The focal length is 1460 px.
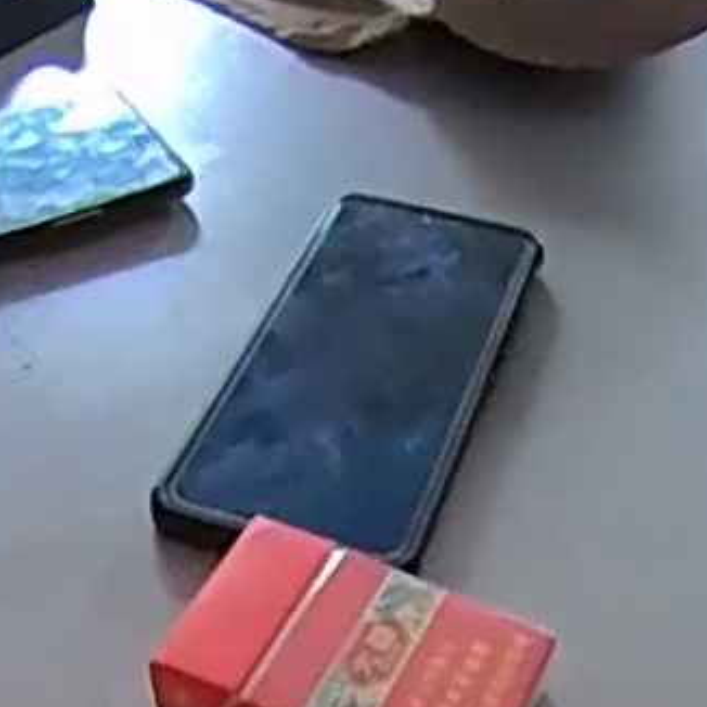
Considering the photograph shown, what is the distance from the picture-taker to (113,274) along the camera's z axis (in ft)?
1.68

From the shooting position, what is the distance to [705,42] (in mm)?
639

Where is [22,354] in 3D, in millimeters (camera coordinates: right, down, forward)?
(-108, 0, 481)

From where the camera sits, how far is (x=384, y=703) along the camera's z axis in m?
0.36

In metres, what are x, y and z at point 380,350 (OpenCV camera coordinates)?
(0.009, -0.001, 0.473)

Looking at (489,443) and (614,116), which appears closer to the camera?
(489,443)

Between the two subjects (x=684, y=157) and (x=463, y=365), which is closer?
(x=463, y=365)

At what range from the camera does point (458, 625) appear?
37.4 centimetres

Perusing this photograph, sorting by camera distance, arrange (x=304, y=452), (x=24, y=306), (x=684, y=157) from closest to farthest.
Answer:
(x=304, y=452) < (x=24, y=306) < (x=684, y=157)

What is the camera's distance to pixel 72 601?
411 mm

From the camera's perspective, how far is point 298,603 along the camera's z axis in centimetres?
37.8

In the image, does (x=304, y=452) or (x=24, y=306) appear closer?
(x=304, y=452)

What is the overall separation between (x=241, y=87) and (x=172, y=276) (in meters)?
0.13

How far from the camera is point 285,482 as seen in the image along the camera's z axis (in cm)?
42.8

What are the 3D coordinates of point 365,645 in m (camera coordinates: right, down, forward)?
(0.003, 0.073, 0.367)

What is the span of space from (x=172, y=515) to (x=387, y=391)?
7.9 centimetres

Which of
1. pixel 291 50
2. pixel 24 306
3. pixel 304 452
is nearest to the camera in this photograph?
pixel 304 452

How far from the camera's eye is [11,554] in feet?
1.38

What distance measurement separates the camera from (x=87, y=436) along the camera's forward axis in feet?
1.49

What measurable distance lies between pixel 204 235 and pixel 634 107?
0.616 feet

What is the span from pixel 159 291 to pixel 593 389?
15.3 cm

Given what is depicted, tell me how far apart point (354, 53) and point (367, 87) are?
0.03 metres

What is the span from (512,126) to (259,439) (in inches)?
7.96
